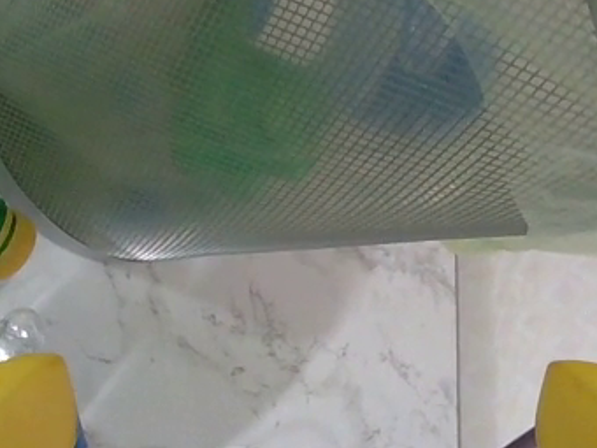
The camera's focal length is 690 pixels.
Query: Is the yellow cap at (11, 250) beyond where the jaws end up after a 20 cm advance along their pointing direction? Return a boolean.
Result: False
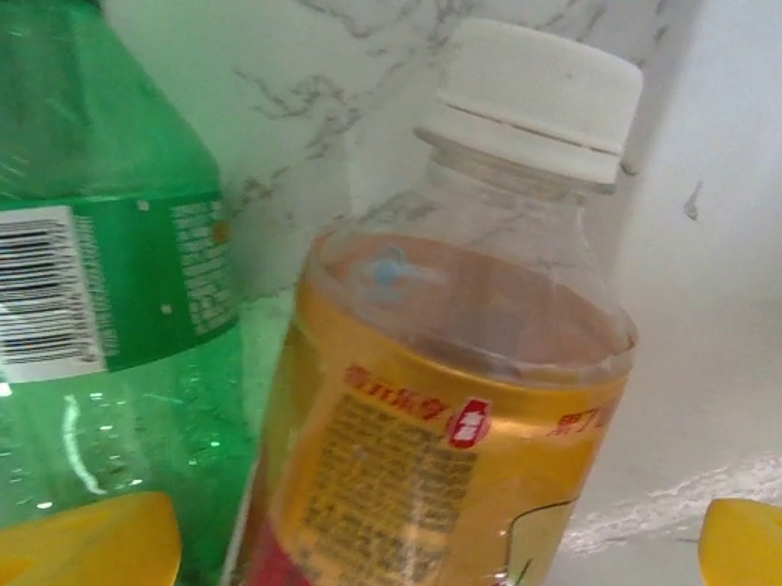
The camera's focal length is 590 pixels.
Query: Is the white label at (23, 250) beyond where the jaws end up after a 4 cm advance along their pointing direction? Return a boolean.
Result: False
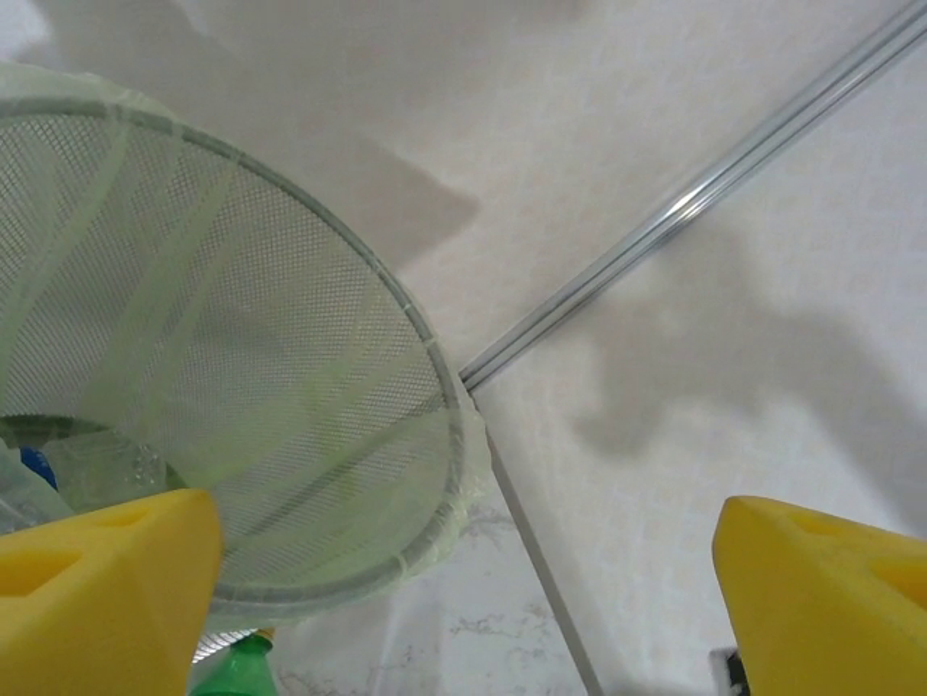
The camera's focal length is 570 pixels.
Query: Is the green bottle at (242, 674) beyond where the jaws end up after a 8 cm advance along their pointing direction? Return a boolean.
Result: True
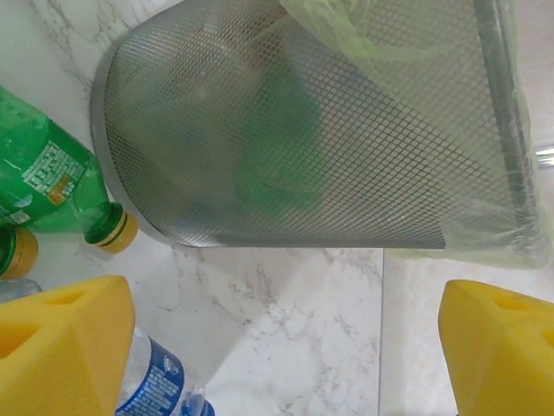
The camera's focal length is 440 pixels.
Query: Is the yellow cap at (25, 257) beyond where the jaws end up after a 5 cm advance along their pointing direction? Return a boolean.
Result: True
